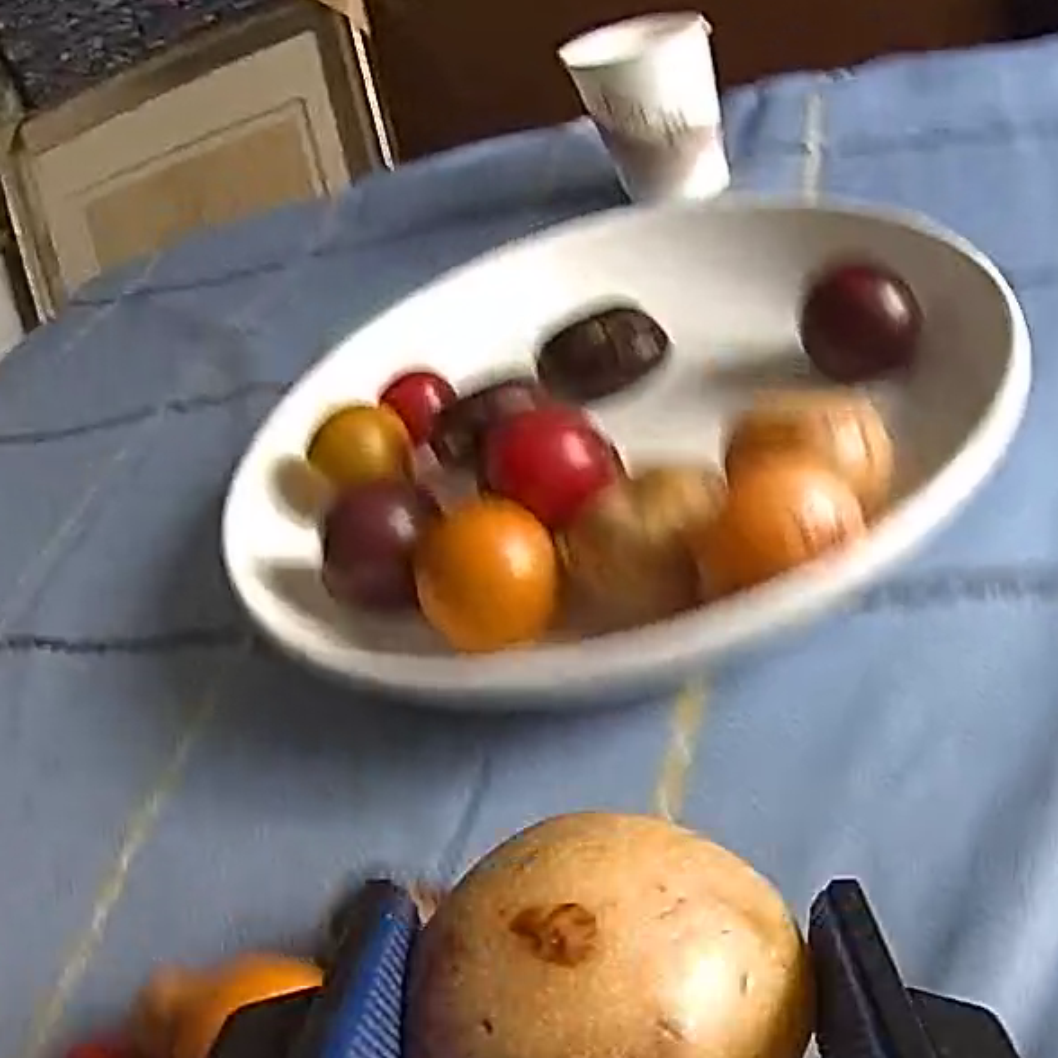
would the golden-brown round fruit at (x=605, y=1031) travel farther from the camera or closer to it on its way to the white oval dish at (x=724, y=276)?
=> Farther
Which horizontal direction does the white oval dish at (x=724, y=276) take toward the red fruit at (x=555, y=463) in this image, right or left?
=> Left
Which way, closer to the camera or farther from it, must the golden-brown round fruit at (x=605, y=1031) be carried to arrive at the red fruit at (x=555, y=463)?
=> Farther
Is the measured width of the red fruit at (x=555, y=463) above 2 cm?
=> Yes
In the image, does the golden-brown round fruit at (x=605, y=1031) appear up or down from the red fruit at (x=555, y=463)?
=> Down
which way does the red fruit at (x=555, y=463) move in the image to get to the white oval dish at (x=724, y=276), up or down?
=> Up
